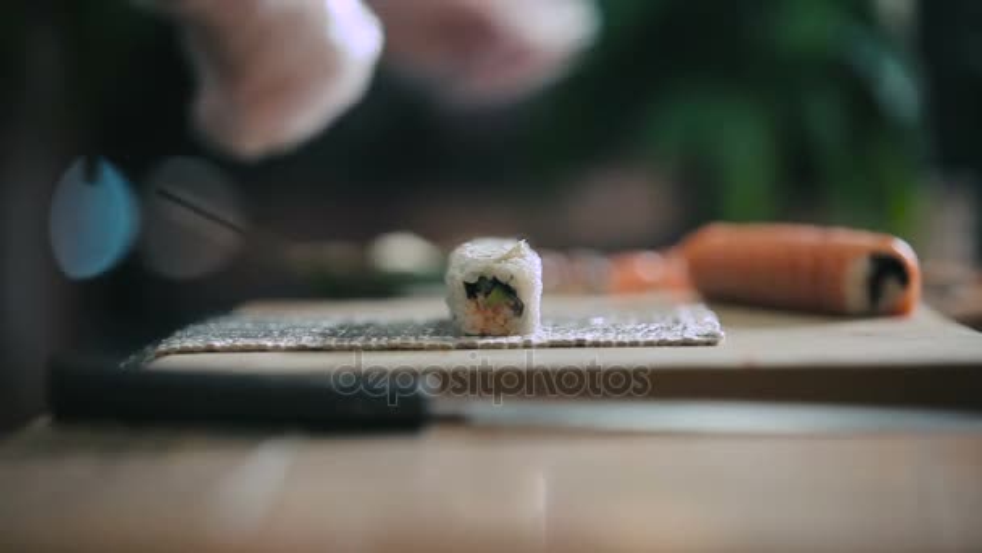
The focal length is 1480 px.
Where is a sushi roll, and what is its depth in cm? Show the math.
Pixel: (805, 269)
Edge pixels: (684, 256), (919, 280)
Size in the image = sqrt((919 - 684)^2 + (280 - 256)^2) = 236 px
Physical size ≈ 10.5 cm
Distance = focal length * physical size / size in the image = 1480 * 10.5 / 236 = 65.8 cm
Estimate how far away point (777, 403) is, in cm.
51.4
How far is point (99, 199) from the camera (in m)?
0.828
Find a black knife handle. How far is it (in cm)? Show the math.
Pixel: (231, 398)
Edge pixels: (47, 388), (425, 408)
Size in the image = sqrt((425 - 47)^2 + (408 - 388)^2) = 379 px
Physical size ≈ 12.7 cm
Distance = focal length * physical size / size in the image = 1480 * 12.7 / 379 = 49.6 cm
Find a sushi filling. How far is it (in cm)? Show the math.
Pixel: (493, 306)
Edge pixels: (470, 283), (511, 332)
Size in the image = sqrt((511 - 470)^2 + (332 - 283)^2) = 64 px
Physical size ≈ 2.4 cm
Distance = focal length * physical size / size in the image = 1480 * 2.4 / 64 = 55.5 cm
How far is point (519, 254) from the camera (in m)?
0.571
